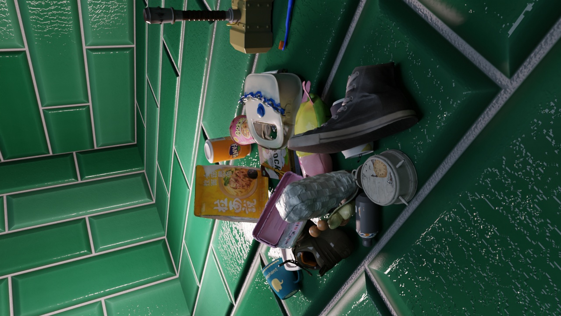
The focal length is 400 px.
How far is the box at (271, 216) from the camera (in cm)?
98.4
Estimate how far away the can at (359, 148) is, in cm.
80.4
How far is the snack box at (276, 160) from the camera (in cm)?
114.9
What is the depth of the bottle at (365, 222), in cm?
82.5
